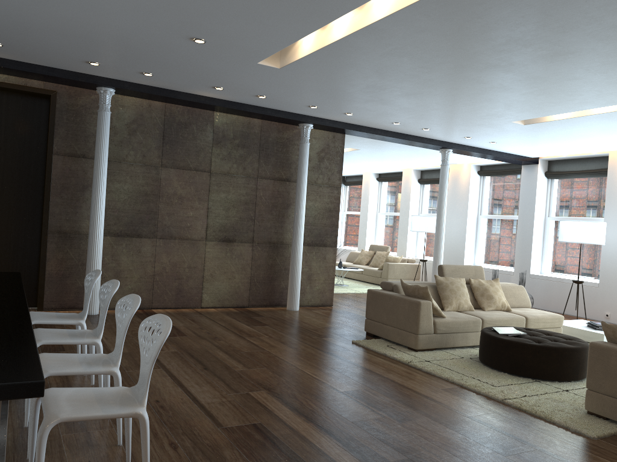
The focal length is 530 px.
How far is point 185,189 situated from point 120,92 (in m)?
1.55

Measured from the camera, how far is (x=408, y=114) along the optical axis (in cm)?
753

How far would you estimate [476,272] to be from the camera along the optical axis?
7.31 meters

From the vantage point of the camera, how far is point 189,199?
25.2 feet

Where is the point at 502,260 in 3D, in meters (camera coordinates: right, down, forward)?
(4.29, 0.64, 11.79)

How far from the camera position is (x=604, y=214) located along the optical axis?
9.90 meters

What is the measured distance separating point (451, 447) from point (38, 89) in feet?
20.5

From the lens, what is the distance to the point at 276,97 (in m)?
7.05

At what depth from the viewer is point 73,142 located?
6.90 m

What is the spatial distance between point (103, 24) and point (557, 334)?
18.1 ft

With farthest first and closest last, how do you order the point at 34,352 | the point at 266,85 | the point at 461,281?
the point at 461,281 > the point at 266,85 > the point at 34,352

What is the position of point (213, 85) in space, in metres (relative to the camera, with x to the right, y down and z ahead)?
(-1.19, -1.82, 6.68)

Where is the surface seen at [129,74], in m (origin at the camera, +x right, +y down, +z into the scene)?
(-2.16, -1.89, 6.45)

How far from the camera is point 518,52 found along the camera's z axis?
471 centimetres

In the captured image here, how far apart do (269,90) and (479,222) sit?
740 cm

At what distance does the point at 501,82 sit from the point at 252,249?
169 inches

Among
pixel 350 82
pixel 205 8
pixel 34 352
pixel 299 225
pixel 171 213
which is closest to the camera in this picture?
pixel 34 352

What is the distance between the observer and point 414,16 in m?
4.09

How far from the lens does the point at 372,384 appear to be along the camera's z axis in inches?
182

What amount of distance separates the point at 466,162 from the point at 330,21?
27.7ft

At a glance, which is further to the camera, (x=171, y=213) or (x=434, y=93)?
(x=171, y=213)

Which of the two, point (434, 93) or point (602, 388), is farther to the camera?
point (434, 93)

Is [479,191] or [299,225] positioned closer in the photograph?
[299,225]
